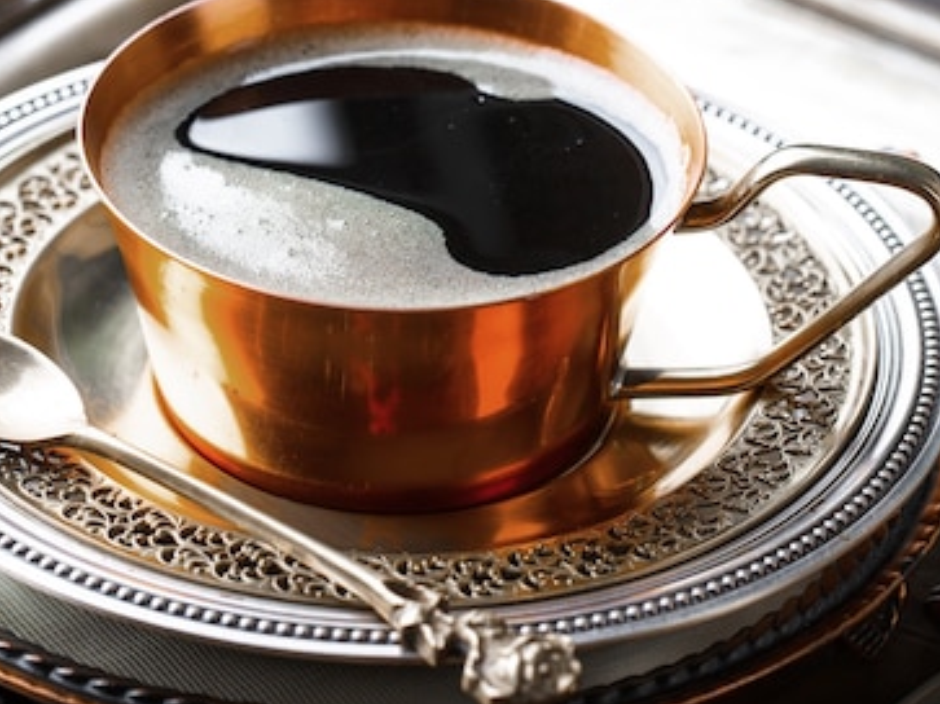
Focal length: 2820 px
Give the depth of the ornate silver saucer seen at <265, 630> relative to the camera. Round it.
37 cm

